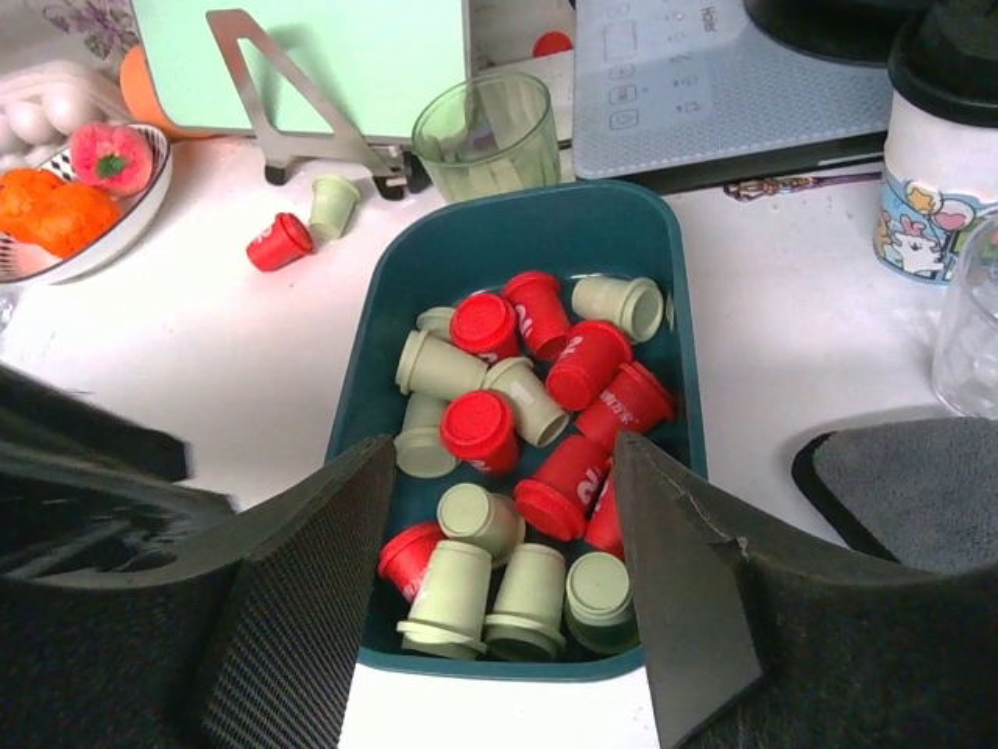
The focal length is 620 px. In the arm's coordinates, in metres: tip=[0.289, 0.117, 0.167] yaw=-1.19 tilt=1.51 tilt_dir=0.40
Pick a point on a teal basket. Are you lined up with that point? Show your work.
Teal basket: pixel (577, 230)
Going straight down, the gripper lands at: (579, 591)
Offset right in the image ≈ 0.013 m
Offset up in the image ≈ 0.199 m
Image right, in the arm's axes = (cos(yaw), sin(yaw)) = (cos(-1.19), sin(-1.19)) = (0.372, -0.928)
Image up, in the arm's axes = (-sin(yaw), cos(yaw)) = (0.928, 0.372)
Move = offset right × image right + offset up × image up = 0.013 × (0.372, -0.928) + 0.199 × (0.928, 0.372) = (0.190, 0.062) m
Target = tip + move = (0.289, 0.117) + (0.190, 0.062) = (0.479, 0.179) m
Length of the move = √(0.190² + 0.062²) = 0.200 m
Lined up (within 0.02 m)? 0.200 ≥ 0.02, so no
